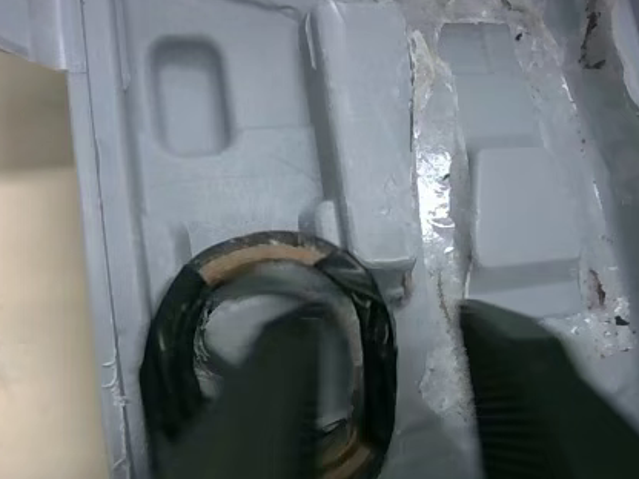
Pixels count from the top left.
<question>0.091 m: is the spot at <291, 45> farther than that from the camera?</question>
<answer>Yes</answer>
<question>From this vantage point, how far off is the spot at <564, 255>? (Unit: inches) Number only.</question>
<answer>5.2</answer>
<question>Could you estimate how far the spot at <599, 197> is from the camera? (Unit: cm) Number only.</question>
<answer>13.7</answer>
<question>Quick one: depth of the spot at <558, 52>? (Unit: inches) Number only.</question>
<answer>5.6</answer>
